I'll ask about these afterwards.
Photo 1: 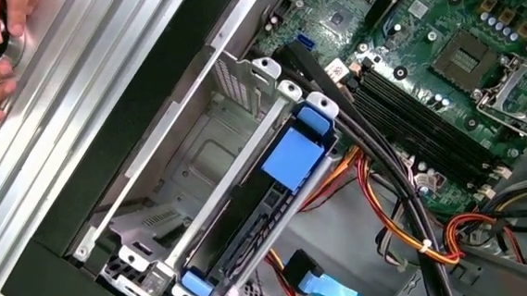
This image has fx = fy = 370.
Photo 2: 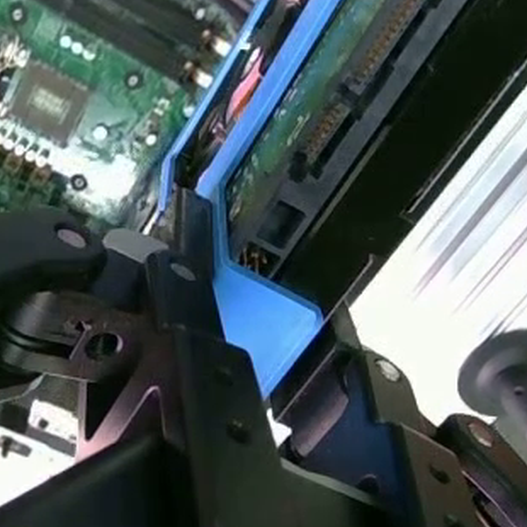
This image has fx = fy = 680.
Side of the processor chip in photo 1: right.
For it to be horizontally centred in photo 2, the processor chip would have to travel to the right.
